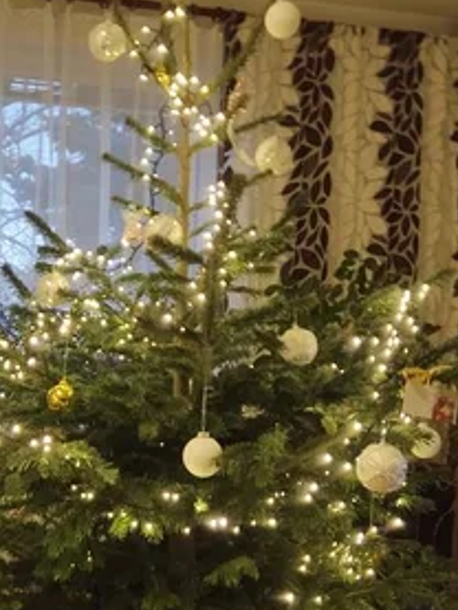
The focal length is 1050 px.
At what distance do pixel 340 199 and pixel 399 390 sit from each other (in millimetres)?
1825

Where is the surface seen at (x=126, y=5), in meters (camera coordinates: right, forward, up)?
(-0.33, 3.37, 0.94)

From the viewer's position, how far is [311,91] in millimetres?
3576

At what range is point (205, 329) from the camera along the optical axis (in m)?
1.62

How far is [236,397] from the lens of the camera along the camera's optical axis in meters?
1.84

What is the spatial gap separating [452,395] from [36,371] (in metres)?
1.15

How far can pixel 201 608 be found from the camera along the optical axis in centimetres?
177

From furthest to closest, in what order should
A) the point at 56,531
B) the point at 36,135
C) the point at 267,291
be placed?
the point at 36,135
the point at 267,291
the point at 56,531

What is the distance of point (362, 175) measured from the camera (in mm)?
3630

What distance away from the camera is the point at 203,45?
346 centimetres

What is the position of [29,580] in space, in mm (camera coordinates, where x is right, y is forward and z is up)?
(-368, 1893, -510)

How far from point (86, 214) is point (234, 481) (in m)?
1.83

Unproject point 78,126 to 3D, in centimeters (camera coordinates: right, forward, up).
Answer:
(-47, 332, 56)

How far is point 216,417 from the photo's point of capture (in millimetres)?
1778

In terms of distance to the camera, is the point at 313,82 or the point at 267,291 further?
the point at 313,82

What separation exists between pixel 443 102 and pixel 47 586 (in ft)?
8.01

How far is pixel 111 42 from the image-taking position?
73.6 inches

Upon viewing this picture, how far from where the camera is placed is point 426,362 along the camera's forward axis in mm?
2098

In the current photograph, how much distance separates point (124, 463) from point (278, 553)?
310 millimetres

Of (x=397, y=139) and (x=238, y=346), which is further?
(x=397, y=139)

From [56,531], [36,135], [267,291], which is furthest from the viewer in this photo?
[36,135]

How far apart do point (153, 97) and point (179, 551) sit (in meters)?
1.97

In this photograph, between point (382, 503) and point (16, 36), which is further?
point (16, 36)
